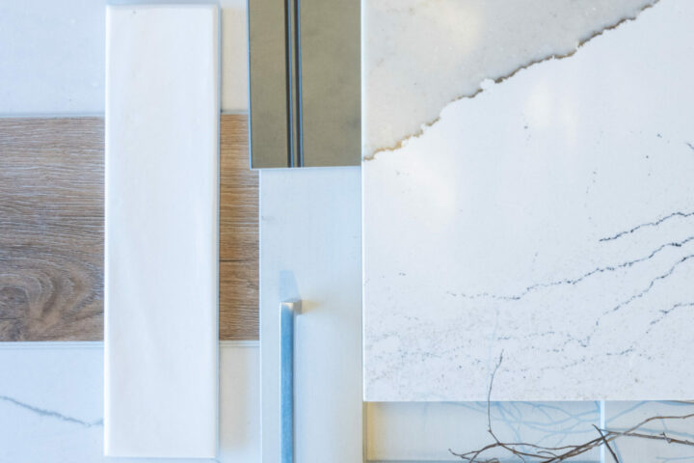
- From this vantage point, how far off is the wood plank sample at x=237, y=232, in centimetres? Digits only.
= 52.1
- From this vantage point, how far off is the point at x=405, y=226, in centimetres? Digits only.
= 45.0
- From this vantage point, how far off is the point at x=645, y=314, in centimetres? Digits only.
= 45.1
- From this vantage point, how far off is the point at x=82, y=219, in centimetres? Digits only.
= 52.5
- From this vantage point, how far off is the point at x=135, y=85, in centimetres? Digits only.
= 50.8
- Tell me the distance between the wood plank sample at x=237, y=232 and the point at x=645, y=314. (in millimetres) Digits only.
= 264
